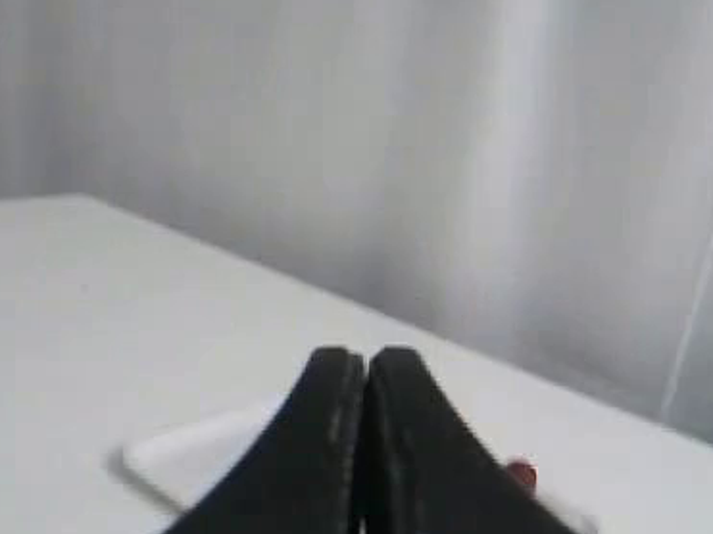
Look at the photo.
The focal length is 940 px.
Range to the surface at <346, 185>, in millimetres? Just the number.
988
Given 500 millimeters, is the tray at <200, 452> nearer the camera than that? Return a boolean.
False
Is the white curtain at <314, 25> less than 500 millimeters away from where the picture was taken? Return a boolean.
False
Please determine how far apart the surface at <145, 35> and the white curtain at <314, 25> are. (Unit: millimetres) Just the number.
260
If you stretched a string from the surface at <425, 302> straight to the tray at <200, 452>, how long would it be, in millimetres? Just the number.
381
